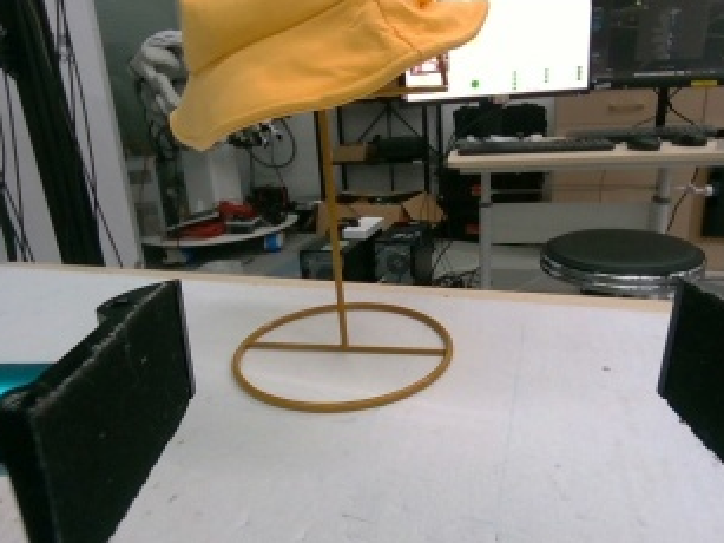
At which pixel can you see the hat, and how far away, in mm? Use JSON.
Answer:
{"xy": [319, 46], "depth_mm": 234}

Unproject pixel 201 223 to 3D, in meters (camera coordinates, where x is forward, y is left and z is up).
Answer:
(3.022, 0.939, 0.284)

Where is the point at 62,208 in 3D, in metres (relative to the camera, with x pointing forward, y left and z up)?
(1.265, 0.736, 0.154)

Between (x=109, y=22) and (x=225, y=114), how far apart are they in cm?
300.0

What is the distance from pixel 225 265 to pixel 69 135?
162.3 cm

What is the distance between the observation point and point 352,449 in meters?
0.269

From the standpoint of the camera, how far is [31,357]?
40.1 centimetres

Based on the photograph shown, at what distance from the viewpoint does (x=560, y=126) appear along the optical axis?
2317mm

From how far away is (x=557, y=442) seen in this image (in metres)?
0.262

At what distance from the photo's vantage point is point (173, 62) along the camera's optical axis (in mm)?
2688

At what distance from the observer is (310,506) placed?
0.232 metres

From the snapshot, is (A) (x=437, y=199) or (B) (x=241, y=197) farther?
(B) (x=241, y=197)

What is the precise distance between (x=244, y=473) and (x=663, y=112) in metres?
1.855

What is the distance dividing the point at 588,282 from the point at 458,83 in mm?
940

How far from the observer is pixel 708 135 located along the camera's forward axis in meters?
1.459

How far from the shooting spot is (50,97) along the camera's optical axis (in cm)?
118.5

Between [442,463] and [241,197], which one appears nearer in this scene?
[442,463]
